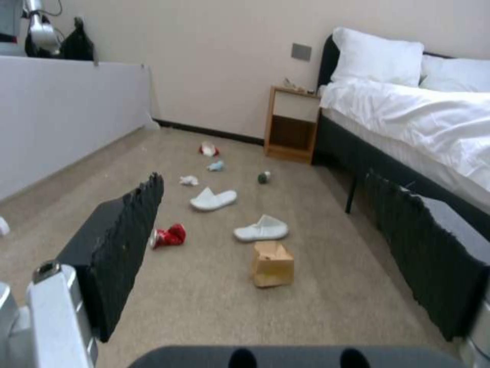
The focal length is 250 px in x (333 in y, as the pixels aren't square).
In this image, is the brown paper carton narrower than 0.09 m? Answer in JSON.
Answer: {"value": false}
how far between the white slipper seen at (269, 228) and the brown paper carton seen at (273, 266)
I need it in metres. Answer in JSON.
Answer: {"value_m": 0.283}
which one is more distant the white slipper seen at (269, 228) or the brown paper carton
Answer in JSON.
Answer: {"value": "white slipper"}
